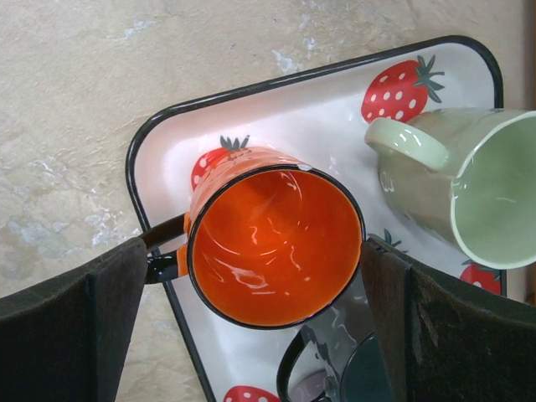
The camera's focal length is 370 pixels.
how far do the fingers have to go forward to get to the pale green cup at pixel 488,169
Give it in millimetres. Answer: ~97 mm
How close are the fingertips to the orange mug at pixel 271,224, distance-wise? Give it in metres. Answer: ~0.087 m
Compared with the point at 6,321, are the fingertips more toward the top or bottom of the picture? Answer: Top
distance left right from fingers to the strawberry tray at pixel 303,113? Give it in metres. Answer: Right 0.033 m
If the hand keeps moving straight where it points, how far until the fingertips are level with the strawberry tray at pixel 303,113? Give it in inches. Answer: ~4.8 in
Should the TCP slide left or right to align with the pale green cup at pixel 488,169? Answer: Right
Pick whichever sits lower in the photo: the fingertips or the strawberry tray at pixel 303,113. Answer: The fingertips
